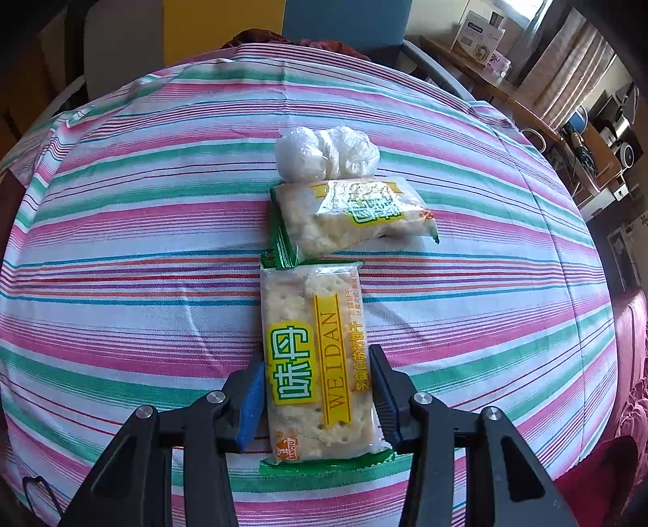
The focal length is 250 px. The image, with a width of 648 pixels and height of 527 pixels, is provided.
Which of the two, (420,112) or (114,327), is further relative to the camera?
(420,112)

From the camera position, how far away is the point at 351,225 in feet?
0.450

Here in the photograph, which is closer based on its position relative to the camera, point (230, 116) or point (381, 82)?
point (230, 116)

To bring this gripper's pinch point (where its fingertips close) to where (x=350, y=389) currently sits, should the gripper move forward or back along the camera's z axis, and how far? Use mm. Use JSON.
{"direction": "back", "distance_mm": 30}

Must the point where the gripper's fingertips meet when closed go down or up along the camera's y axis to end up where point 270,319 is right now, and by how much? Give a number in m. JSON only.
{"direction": "up", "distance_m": 0.020}

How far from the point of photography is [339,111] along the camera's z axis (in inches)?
8.90

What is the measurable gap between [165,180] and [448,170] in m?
0.273

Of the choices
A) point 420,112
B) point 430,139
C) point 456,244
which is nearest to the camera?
point 456,244

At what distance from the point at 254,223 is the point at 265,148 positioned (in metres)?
0.080

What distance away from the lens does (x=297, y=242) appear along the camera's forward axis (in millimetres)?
138

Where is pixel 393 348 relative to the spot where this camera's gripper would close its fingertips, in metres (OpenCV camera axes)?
(0.045, 0.004, 0.017)

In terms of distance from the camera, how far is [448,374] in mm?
145

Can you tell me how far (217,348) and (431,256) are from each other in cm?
16.2

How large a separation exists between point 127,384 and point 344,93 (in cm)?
36.1

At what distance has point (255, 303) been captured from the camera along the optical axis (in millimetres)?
144

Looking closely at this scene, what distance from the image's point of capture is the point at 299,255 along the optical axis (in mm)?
137

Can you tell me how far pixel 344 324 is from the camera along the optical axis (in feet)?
0.355

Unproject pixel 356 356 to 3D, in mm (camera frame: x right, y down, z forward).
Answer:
(16, 32, 104)

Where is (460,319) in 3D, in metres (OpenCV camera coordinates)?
(0.105, 0.027, 0.161)

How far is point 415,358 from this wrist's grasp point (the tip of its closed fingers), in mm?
64

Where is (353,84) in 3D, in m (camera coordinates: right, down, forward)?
(0.047, -0.268, 0.255)

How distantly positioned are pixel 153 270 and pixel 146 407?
0.348 feet

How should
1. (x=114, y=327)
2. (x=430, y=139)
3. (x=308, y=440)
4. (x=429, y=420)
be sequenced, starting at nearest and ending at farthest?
(x=429, y=420) → (x=308, y=440) → (x=114, y=327) → (x=430, y=139)

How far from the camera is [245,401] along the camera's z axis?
0.074m

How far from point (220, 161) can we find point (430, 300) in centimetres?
19.7

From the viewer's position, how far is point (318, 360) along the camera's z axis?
0.336ft

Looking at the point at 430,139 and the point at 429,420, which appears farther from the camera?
the point at 430,139
